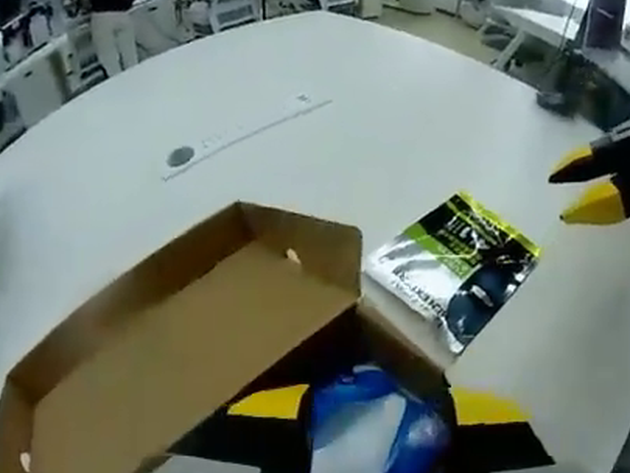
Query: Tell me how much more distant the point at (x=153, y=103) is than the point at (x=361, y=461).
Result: approximately 397 mm
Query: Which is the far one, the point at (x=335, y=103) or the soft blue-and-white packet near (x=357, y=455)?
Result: the point at (x=335, y=103)
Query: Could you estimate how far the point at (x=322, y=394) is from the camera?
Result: approximately 175 mm
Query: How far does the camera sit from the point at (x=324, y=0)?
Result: approximately 2245 mm
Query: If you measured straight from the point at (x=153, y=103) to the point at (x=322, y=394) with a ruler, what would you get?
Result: approximately 596 mm
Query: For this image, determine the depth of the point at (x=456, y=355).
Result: approximately 234 mm
